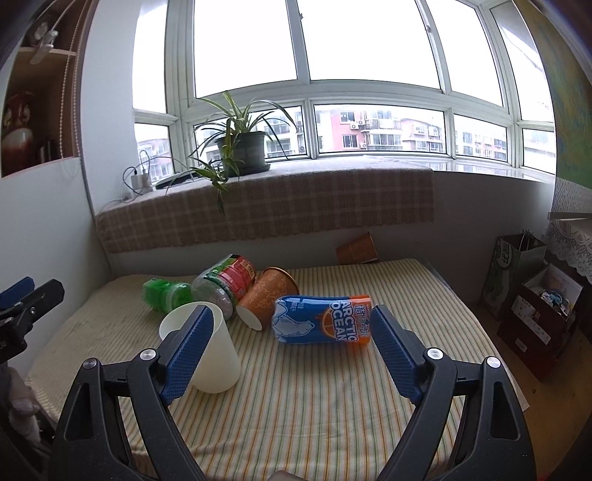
Depth-wise, point <384, 84> exceeds the blue Arctic Ocean can seen at <322, 323> by 69 cm.
Looking at point <435, 196> and point <124, 183>, the one further back is point <124, 183>.
A straight line from point <124, 183> to the blue Arctic Ocean can seen at <322, 323> would be 79 cm long.
The camera sees point <344, 81> at a depth of 97 cm.
The range from the camera to point <356, 102> is 101 cm.
